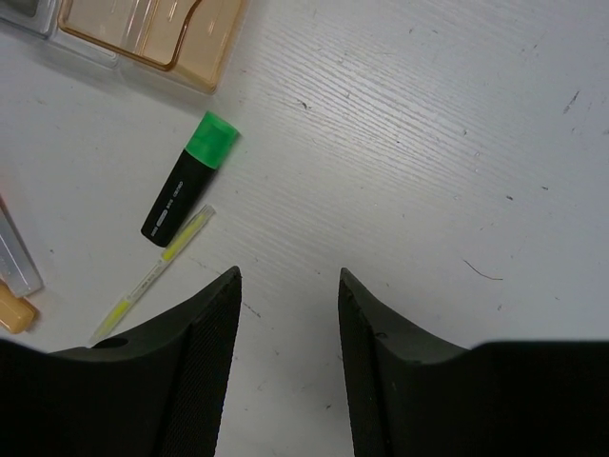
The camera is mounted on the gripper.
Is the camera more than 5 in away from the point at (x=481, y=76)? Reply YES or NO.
YES

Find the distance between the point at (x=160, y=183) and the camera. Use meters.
I'd say 0.285 m.

